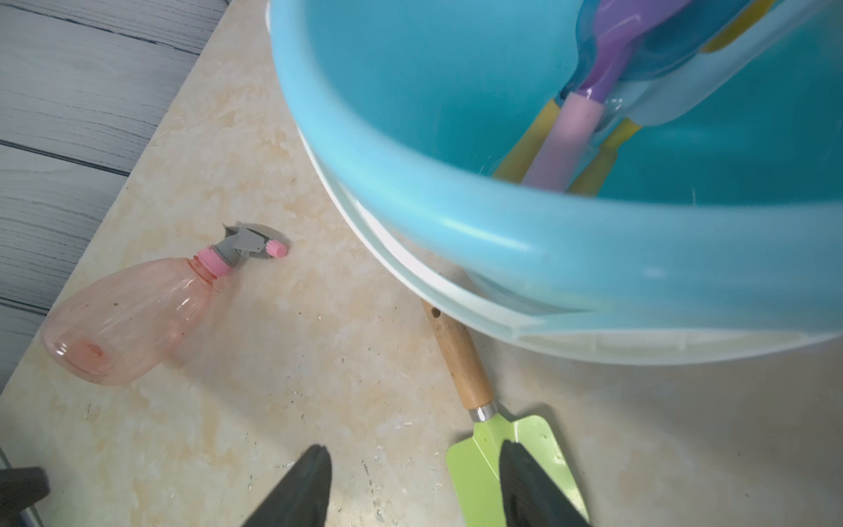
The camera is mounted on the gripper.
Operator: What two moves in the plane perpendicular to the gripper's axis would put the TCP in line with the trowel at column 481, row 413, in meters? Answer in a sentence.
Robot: Move the gripper 0.041 m to the right and 0.069 m down.
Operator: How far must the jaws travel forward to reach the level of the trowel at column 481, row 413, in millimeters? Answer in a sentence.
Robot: For the fingertips to be even with the trowel at column 481, row 413, the arm must advance 73 mm.
